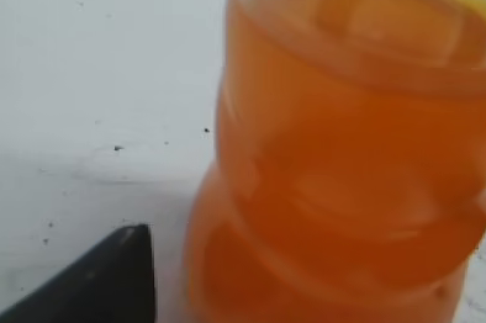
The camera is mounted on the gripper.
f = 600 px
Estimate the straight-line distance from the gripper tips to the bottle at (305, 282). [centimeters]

1.3 centimeters.

